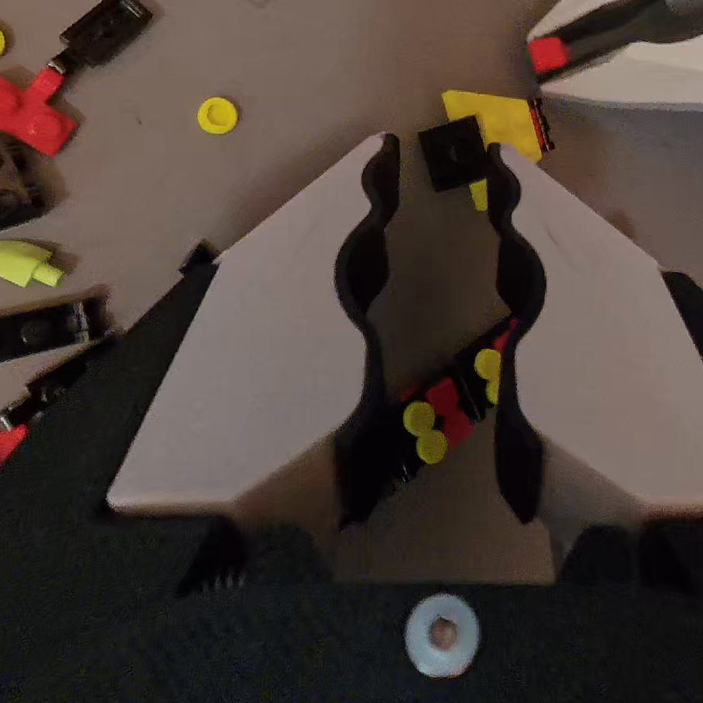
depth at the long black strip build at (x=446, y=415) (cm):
16
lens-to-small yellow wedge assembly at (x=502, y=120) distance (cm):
15
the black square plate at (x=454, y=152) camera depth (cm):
15
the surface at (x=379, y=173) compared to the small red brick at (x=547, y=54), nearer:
surface at (x=379, y=173)
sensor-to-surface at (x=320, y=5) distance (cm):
14
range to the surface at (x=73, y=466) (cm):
8
